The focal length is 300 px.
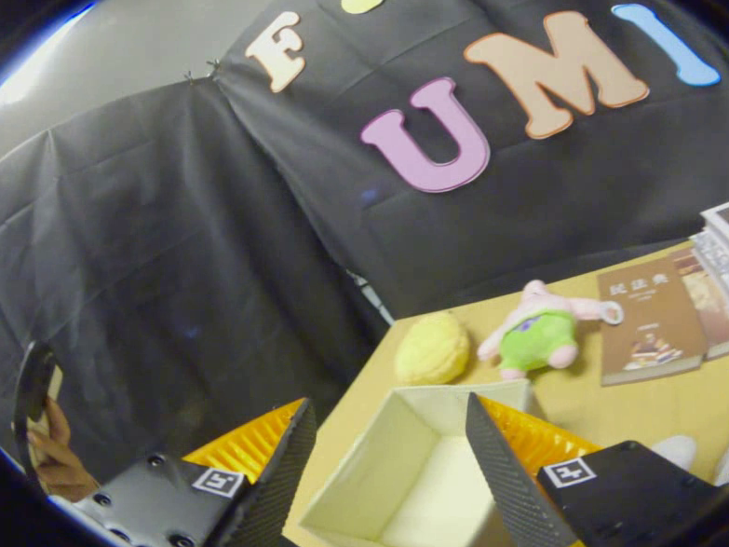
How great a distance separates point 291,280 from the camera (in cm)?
92.8

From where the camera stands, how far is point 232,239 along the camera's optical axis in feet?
2.758

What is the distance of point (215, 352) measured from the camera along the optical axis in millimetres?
716

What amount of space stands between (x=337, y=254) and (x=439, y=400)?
2.613 feet

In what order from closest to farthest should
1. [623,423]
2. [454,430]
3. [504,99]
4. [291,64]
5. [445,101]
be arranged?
[623,423] → [454,430] → [504,99] → [445,101] → [291,64]

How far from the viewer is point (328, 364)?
0.900 meters

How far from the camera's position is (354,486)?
27.5cm

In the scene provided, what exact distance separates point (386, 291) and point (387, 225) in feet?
0.916

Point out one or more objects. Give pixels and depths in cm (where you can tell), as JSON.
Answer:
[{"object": "wooden table", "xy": [720, 399]}, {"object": "storage box", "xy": [420, 486], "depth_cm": 33.5}, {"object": "yellow plush ball", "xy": [431, 348], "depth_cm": 54.7}, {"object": "pink-and-green plush toy", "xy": [539, 335], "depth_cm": 39.8}]

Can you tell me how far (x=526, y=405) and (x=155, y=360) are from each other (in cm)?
80.3

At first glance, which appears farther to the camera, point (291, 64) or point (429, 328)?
point (291, 64)

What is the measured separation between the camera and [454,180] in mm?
757

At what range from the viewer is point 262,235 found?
0.936m

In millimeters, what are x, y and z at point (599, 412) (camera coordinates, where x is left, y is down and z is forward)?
(-321, 220, 287)

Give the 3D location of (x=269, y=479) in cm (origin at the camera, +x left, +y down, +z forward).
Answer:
(3.2, 7.3, 7.2)

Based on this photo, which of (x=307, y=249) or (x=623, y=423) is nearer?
(x=623, y=423)

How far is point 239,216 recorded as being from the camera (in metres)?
0.902

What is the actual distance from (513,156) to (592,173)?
0.674ft
